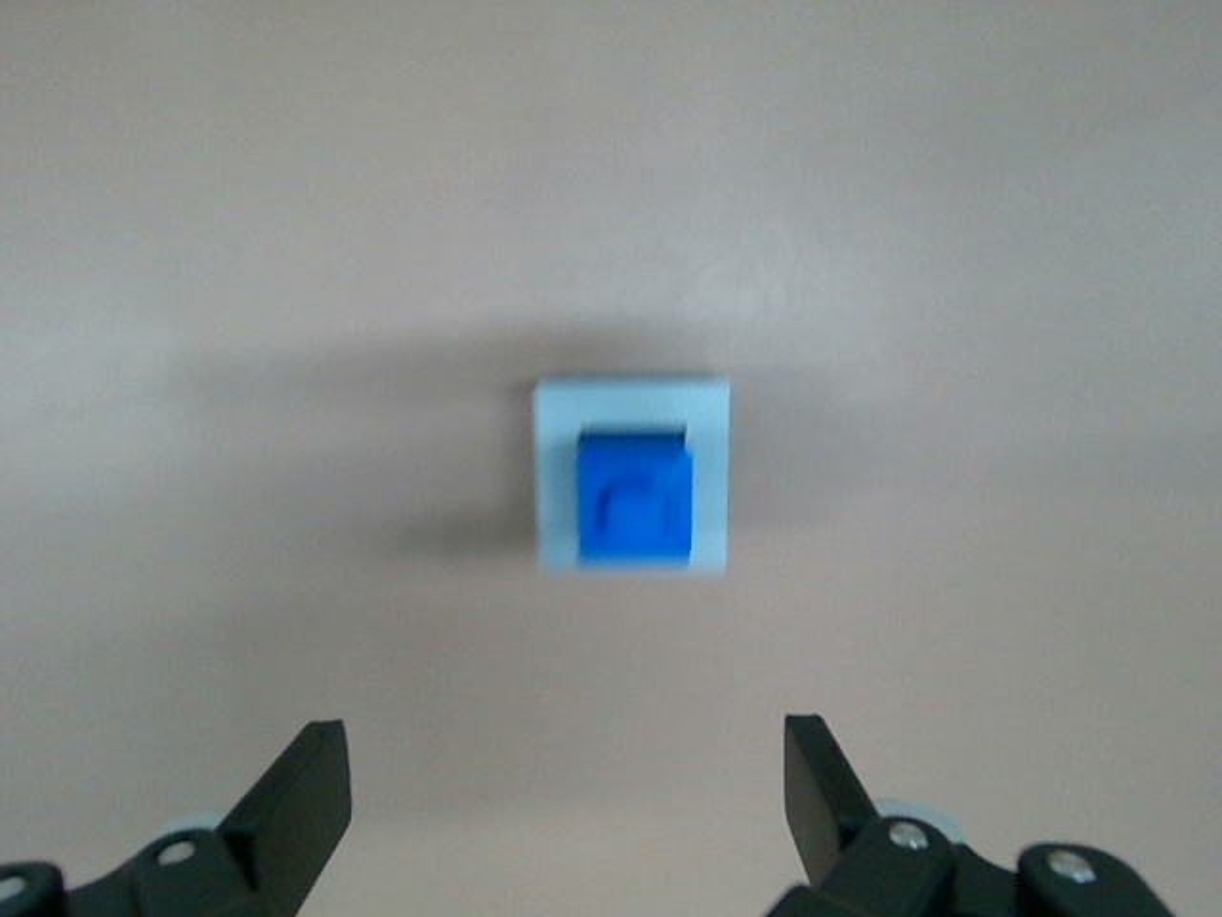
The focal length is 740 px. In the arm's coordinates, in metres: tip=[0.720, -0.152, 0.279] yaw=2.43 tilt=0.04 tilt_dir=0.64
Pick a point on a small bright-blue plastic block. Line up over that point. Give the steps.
Small bright-blue plastic block: pixel (634, 476)
Going straight down, the gripper lands at: (602, 519)
Offset right in the picture ≈ 0.015 m
Offset up in the picture ≈ 0.018 m
Picture right, in the arm's axes = (cos(yaw), sin(yaw)) = (cos(2.43), sin(2.43)) = (-0.757, 0.653)
Picture up, in the arm's axes = (-sin(yaw), cos(yaw)) = (-0.653, -0.757)
Move = offset right * picture right + offset up * picture up = 0.015 * (-0.757, 0.653) + 0.018 * (-0.653, -0.757) = (-0.023, -0.004) m
Goal = tip + move = (0.720, -0.152) + (-0.023, -0.004) = (0.697, -0.156) m
Length of the move = sqrt((-0.023)^2 + (-0.004)^2) = 0.023 m
Already lined up (within 0.02 m)? 0.023 >= 0.02, so no
